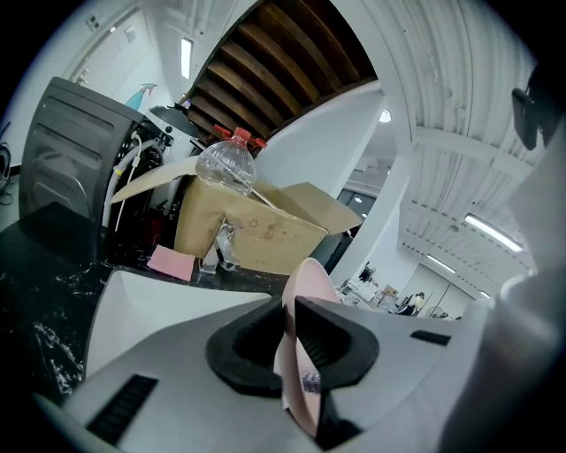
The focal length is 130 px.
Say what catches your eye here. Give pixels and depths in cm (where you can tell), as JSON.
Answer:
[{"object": "cardboard box", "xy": [251, 226], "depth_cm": 40.2}, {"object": "faucet", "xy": [226, 248], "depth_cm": 29.4}, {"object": "pink cloth", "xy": [171, 263], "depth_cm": 26.4}, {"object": "clear plastic bottle", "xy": [226, 164]}]

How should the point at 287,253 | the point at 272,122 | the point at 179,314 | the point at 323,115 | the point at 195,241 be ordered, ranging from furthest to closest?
the point at 272,122, the point at 323,115, the point at 287,253, the point at 195,241, the point at 179,314

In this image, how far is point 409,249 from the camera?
14.109 ft

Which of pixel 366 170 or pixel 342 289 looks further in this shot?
pixel 366 170

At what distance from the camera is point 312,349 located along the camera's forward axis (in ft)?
0.253

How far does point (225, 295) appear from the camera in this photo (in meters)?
0.322

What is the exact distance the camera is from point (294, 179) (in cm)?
122.1

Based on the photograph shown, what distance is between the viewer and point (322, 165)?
1033mm

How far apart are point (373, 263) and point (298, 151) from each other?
5.711 m

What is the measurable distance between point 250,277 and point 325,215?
49.8 cm

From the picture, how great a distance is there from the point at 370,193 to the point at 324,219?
5.766 metres

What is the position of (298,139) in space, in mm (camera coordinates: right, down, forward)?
(159, -1090, 1440)

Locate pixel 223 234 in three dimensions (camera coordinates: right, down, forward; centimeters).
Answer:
(-15.9, 1.5, 32.4)

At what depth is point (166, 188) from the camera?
0.842 m

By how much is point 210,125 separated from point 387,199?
2.608 meters

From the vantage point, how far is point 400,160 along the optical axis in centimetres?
133.5

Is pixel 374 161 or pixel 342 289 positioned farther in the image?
pixel 374 161

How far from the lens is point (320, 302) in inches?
3.72
